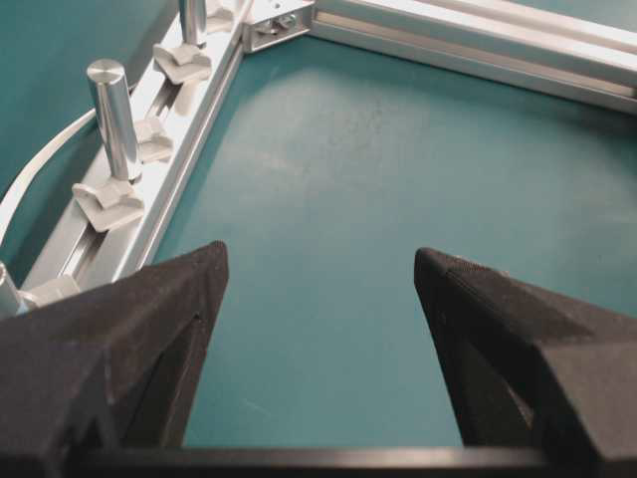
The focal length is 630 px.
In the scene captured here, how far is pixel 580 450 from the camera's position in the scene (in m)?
0.075

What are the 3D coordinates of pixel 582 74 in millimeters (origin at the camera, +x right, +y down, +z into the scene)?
(146, -85, 333)

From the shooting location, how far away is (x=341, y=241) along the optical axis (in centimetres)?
27.2

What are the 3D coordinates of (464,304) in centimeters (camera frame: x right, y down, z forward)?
(3.0, 1.3, 12.2)

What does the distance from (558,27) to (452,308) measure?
10.15 inches

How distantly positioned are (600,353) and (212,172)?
216mm

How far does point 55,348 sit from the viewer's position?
9.6cm

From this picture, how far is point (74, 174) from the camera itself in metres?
0.271

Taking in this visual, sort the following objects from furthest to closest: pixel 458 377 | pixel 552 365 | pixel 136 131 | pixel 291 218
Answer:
pixel 291 218
pixel 136 131
pixel 458 377
pixel 552 365

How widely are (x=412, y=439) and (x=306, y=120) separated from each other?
6.18 inches

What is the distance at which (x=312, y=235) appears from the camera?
27.2 centimetres

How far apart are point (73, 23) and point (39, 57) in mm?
30

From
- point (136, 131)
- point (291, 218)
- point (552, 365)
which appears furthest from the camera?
point (291, 218)

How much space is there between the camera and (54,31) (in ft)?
1.049

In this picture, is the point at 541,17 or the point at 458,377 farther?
the point at 541,17

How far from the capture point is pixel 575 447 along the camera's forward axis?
0.076 metres

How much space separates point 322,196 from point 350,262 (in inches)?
1.40

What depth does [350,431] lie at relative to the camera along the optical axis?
0.227m

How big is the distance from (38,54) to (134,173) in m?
0.123

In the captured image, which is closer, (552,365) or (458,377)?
(552,365)

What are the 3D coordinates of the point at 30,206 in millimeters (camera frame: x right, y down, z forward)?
(-114, -12, 260)

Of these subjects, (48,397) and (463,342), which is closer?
(48,397)

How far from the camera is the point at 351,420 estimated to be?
22.9 centimetres
